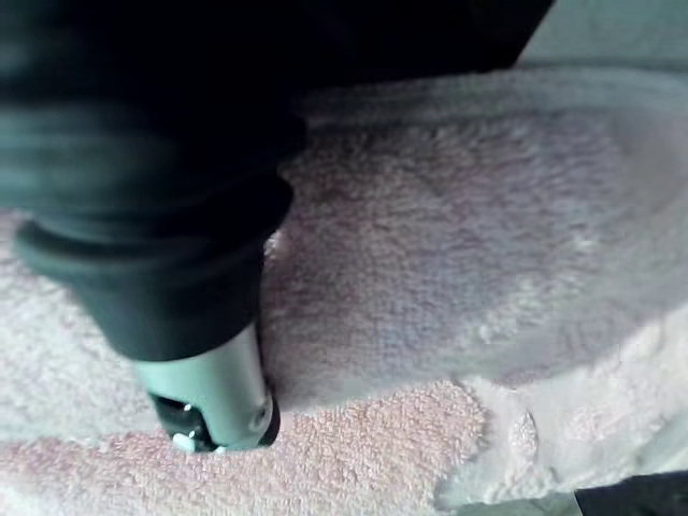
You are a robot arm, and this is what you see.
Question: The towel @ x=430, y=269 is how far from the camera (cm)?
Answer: 10.2 centimetres.

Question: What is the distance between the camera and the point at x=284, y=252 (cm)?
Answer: 9.4 centimetres.

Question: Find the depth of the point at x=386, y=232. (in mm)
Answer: 95 millimetres.

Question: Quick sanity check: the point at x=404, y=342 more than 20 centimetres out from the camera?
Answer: No.

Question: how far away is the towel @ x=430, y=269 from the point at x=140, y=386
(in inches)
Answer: 4.0 inches.

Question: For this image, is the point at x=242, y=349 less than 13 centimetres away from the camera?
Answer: Yes.

